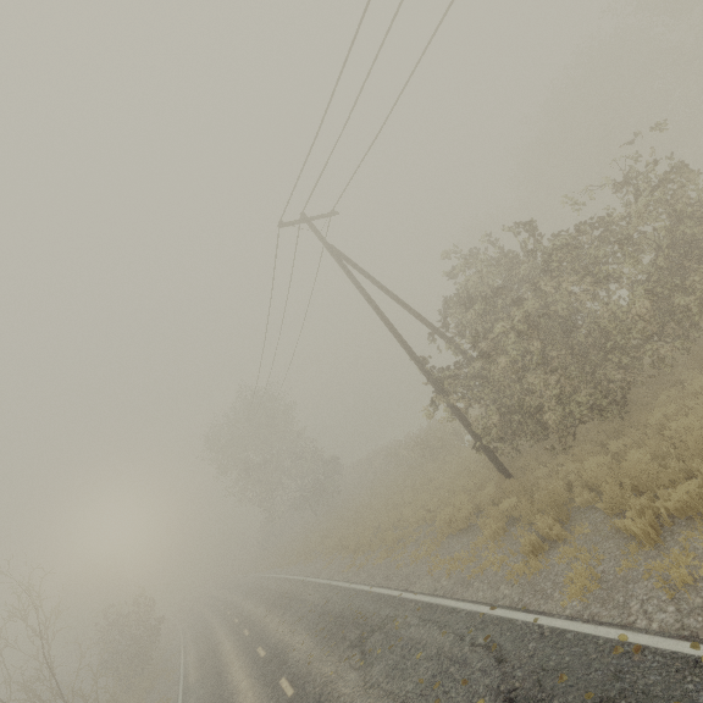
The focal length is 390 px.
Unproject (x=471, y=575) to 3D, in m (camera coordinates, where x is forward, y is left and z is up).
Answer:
(9.66, -2.96, -5.54)

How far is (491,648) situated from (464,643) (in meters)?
0.75

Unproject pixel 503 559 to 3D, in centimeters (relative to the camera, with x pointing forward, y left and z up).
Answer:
(934, -361, -496)

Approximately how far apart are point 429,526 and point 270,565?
25.4 metres

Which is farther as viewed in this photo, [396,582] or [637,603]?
[396,582]

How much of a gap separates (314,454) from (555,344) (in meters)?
30.0

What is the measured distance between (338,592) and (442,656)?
8457 mm

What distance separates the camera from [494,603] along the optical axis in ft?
26.5

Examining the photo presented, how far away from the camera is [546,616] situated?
21.9 ft

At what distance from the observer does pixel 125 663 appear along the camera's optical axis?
2925 centimetres

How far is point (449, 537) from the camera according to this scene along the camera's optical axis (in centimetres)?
1271

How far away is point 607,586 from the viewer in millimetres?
6549

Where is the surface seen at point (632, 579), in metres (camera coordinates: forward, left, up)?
(6.32, -4.50, -3.65)

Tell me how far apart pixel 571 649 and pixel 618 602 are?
110 cm

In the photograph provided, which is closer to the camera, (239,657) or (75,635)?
(239,657)

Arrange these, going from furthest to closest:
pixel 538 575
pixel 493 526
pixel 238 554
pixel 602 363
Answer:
1. pixel 238 554
2. pixel 602 363
3. pixel 493 526
4. pixel 538 575

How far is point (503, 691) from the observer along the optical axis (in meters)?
5.83

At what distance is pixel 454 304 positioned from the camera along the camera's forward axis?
52.9 feet

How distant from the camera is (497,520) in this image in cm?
1084

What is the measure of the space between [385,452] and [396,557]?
21.6 m

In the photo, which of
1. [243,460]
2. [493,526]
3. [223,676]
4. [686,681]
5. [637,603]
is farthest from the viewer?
[243,460]

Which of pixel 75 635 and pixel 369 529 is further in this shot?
pixel 75 635
